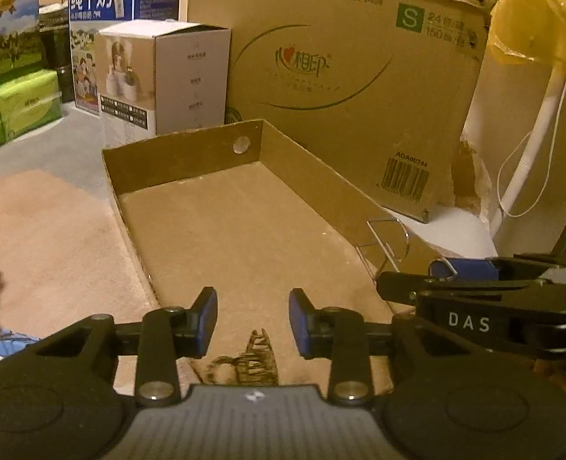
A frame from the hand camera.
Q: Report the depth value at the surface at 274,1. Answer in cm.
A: 33.4
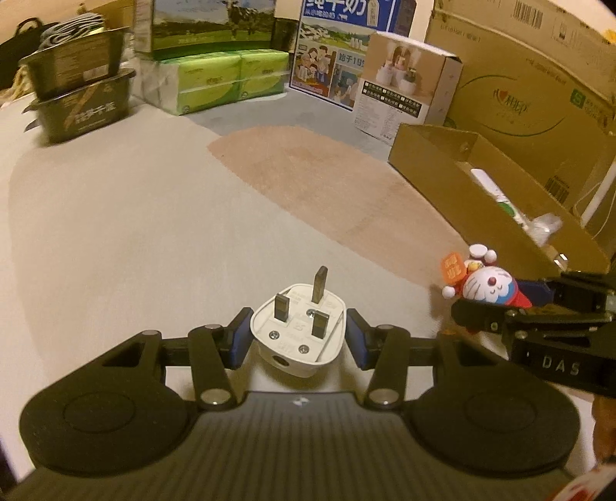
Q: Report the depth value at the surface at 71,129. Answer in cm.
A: 33.1
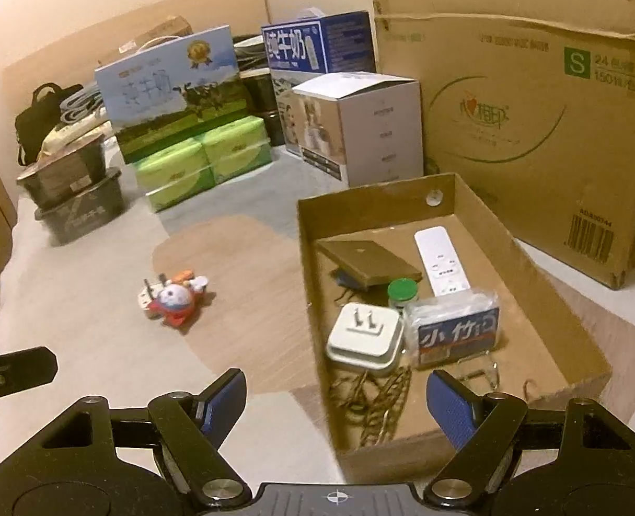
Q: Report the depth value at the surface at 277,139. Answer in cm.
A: 84.6
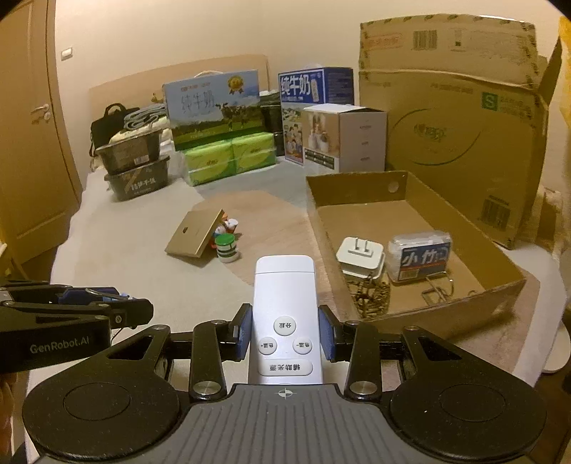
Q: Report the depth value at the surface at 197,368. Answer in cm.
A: 6.4
